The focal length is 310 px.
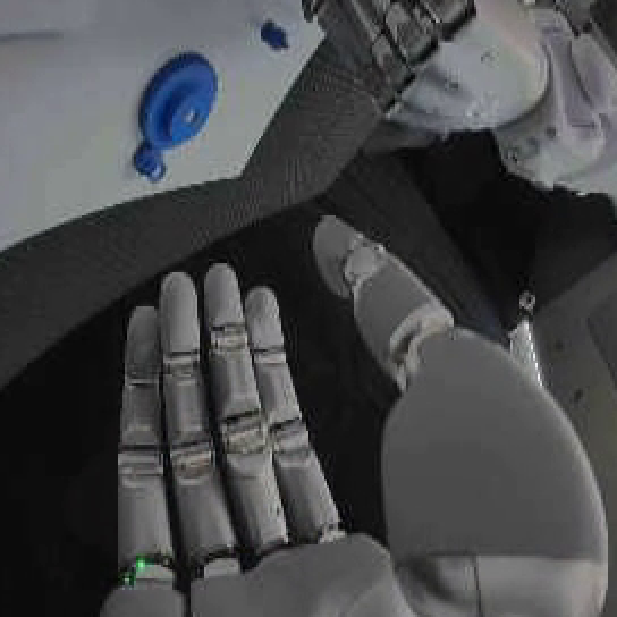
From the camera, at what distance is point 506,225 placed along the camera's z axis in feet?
7.549

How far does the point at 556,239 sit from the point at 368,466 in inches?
101.30

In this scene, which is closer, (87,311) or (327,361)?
(87,311)

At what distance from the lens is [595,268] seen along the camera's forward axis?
6.689 ft

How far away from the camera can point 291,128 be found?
1.272 ft

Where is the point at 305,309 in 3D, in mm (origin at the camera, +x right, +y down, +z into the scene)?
(-11, 2, 1045)

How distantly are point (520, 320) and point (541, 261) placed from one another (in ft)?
1.829

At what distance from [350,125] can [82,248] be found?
0.481m

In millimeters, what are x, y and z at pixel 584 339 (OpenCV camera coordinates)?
(2240, 123, 1832)

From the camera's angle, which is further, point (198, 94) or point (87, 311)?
point (87, 311)

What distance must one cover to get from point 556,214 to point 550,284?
1.879 ft

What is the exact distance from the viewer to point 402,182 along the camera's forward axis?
2.334m

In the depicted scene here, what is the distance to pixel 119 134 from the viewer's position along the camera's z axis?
17.7 centimetres

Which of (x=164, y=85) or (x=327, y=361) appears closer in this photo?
(x=164, y=85)

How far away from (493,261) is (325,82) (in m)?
2.753

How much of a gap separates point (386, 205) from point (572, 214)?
1.772m

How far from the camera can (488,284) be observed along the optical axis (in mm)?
2613

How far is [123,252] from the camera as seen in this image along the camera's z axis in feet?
0.928

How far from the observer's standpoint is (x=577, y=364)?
1.784 m

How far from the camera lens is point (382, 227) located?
5.640 feet

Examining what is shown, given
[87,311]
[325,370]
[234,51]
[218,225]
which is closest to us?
[234,51]

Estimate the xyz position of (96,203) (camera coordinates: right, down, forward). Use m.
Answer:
(-0.161, -0.068, 0.200)

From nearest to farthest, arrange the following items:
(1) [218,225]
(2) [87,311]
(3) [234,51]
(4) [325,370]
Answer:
(3) [234,51]
(2) [87,311]
(1) [218,225]
(4) [325,370]
